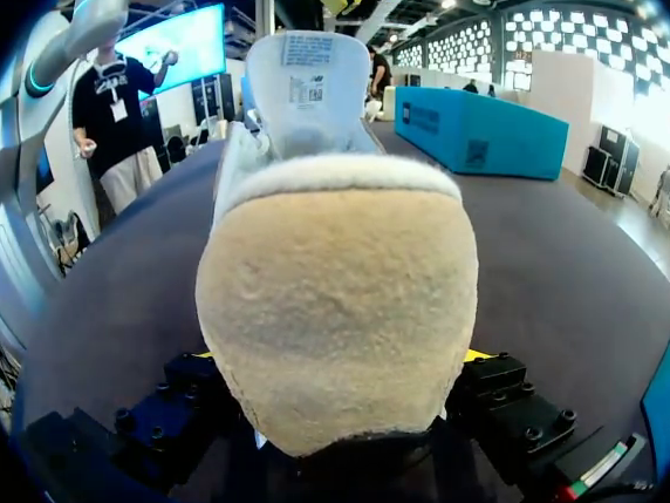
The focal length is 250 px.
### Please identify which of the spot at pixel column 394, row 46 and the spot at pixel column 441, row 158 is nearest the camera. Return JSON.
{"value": "spot at pixel column 441, row 158"}

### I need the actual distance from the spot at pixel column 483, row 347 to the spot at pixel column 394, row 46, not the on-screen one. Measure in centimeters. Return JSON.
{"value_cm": 717.6}

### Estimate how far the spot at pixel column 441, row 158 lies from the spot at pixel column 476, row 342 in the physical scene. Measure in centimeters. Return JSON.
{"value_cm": 36.5}

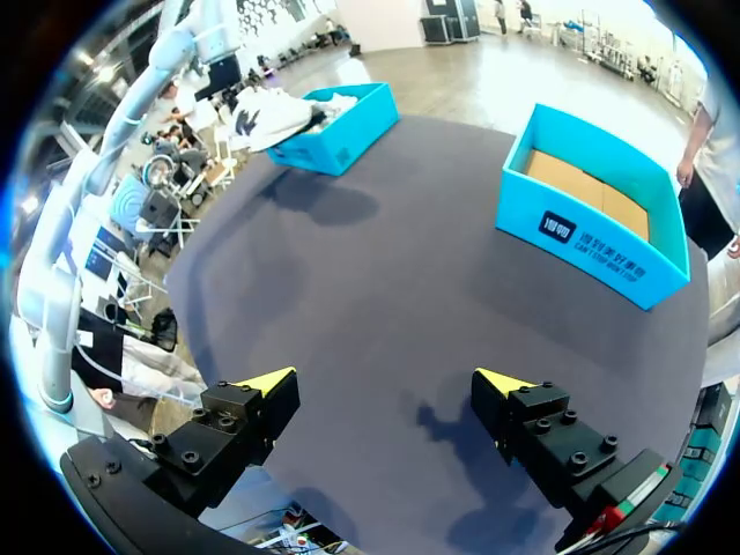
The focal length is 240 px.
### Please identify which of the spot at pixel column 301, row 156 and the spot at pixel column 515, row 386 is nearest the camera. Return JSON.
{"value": "spot at pixel column 515, row 386"}

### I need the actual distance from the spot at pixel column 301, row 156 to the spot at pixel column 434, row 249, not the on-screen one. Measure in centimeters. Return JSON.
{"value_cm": 47.4}

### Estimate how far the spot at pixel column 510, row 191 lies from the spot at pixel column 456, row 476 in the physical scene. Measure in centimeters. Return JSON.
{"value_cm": 44.0}

